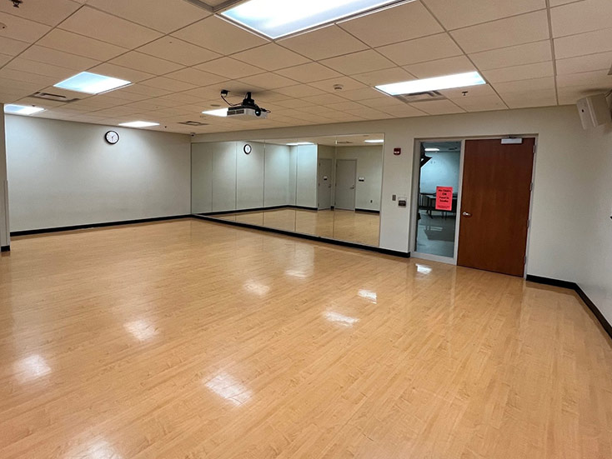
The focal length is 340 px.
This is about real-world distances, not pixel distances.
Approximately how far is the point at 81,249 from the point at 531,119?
8.18m

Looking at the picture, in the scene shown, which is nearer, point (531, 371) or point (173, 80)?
point (531, 371)

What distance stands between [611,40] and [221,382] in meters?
4.03

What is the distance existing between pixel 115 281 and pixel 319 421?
373 centimetres

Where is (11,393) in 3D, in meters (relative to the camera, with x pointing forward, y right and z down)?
(2.45, -2.08, 1.14)

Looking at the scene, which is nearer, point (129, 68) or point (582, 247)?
point (129, 68)

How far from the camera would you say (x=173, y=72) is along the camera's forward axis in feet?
12.1

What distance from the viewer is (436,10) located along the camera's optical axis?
2210mm

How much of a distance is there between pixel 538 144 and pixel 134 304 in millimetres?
6091

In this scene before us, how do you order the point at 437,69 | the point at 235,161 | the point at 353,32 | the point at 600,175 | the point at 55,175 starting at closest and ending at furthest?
1. the point at 353,32
2. the point at 437,69
3. the point at 600,175
4. the point at 55,175
5. the point at 235,161

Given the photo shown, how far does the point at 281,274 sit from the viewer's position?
544 centimetres

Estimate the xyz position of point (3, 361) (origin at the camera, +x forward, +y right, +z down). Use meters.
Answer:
(2.81, -2.47, 1.07)

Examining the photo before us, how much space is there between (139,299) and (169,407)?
2157 millimetres

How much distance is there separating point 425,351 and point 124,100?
5.54 metres

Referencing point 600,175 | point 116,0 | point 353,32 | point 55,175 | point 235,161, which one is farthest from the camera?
point 235,161

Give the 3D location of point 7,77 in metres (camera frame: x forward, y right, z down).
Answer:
(4.04, -3.81, -1.94)

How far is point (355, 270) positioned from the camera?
5786 millimetres

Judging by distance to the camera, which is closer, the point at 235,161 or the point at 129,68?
the point at 129,68

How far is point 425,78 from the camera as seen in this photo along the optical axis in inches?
151

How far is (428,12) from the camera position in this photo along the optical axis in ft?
7.37

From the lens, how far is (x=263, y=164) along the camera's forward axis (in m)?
9.91

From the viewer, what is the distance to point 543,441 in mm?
2257

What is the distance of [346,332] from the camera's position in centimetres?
356
